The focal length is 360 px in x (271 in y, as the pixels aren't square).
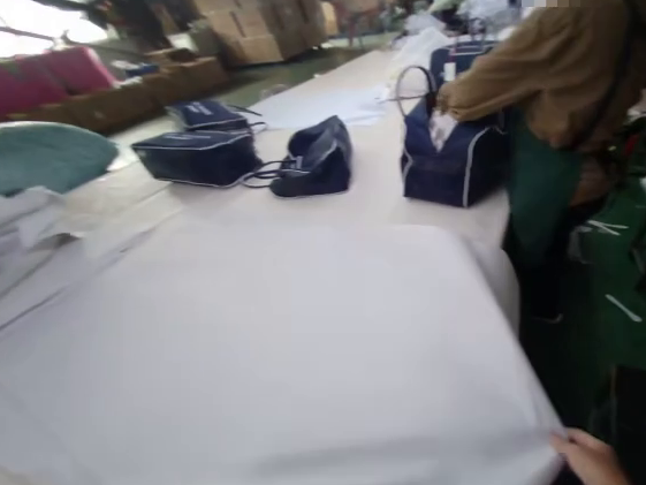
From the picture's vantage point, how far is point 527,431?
47.2 cm

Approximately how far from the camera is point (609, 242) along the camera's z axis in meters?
1.62

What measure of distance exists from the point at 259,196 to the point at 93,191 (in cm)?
80.3

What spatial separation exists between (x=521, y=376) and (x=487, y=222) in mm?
513

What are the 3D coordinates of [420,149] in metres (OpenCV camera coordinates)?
(0.257, -0.321, 0.901)

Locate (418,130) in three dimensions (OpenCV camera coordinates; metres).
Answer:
(0.250, -0.383, 0.898)

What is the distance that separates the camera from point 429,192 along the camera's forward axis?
946mm

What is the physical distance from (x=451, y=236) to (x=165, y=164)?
118.7cm

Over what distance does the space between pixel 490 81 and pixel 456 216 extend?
0.40m

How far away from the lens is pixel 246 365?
728mm

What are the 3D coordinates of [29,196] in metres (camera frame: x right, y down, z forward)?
(-0.981, -0.208, 1.350)

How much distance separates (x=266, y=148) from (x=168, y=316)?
3.924 feet

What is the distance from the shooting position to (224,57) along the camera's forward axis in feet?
21.44

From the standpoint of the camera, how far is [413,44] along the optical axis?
1800 millimetres

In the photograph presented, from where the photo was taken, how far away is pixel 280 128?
1.86 m

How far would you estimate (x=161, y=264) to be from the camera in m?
1.06

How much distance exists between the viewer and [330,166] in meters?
1.12

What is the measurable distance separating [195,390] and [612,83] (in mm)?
1124
